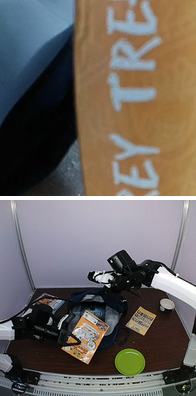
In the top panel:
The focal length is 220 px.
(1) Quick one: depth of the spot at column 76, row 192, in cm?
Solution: The spot at column 76, row 192 sits about 22.3 cm away.
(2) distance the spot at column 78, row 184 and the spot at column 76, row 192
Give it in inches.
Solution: It's about 0.4 in.
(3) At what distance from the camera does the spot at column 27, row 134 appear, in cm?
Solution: I'd estimate 17.4 cm.
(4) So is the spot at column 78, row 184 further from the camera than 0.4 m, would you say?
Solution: no
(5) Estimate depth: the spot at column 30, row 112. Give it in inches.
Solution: I'd say 7.1 in.
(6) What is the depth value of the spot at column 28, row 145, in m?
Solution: The camera is 0.172 m from the spot at column 28, row 145.
